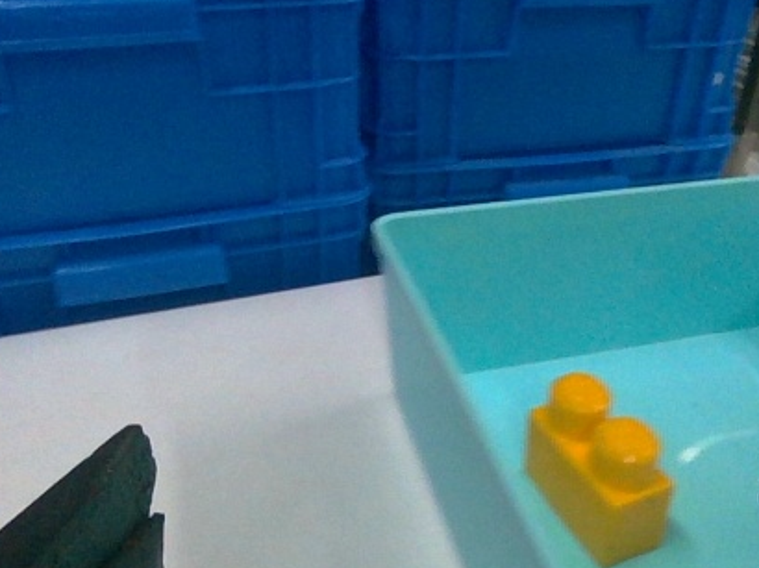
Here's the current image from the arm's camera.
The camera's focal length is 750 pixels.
Query: Sorting detections by x descending, would the yellow two-stud brick at pixel (591, 457) come before or after an object sitting exactly at the image centre?
Result: Before.
Query: For the blue box at pixel (2, 91) to be kept by the crop, which half of the frame should be trimmed off, left or right?
Result: Right.
Query: A person stands in front of the camera, facing it. Which of their hands, left or right, is nearer to the blue box at pixel (2, 91)?
Result: Right.
